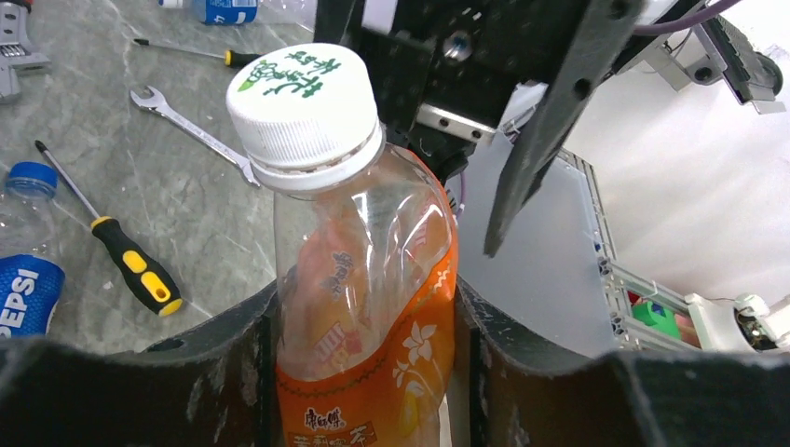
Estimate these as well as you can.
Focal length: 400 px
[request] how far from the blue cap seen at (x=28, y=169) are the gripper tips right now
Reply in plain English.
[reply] From the end effector fingertips to the blue cap seen at (x=28, y=169) it is 34.4 centimetres.
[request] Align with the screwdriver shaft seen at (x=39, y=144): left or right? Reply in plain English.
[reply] For alignment with the screwdriver shaft seen at (x=39, y=144), the direction of travel is left.
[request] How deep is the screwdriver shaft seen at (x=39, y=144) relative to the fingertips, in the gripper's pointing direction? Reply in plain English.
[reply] Along the gripper's pointing direction, the screwdriver shaft seen at (x=39, y=144) lies ahead of the fingertips by 19.9 centimetres.
